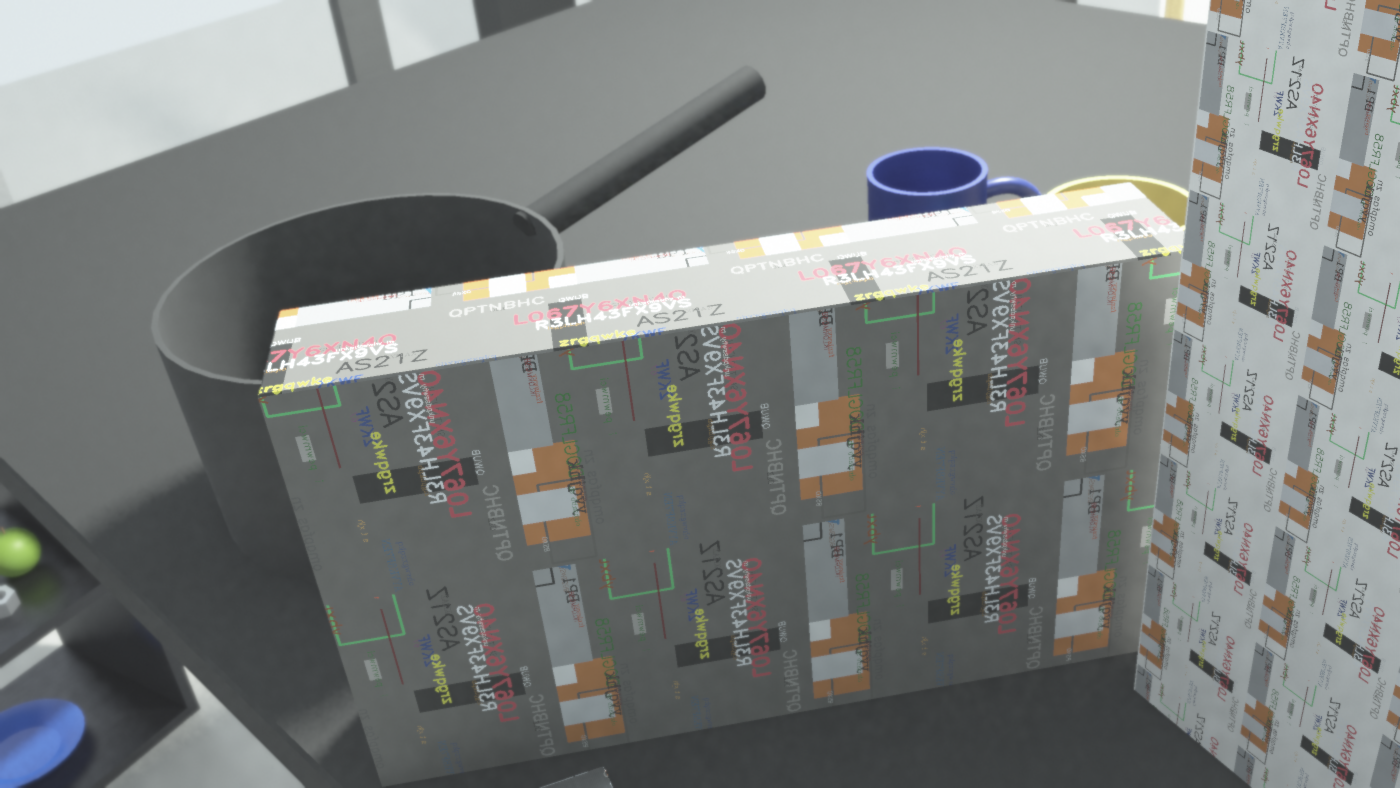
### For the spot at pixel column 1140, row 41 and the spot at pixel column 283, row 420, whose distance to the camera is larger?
the spot at pixel column 1140, row 41

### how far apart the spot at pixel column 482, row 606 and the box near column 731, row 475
approximately 0.104 m

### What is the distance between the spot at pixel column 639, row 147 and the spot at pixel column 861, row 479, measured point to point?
approximately 0.316 m

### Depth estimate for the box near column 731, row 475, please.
approximately 0.472 m

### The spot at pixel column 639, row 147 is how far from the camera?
approximately 0.734 m

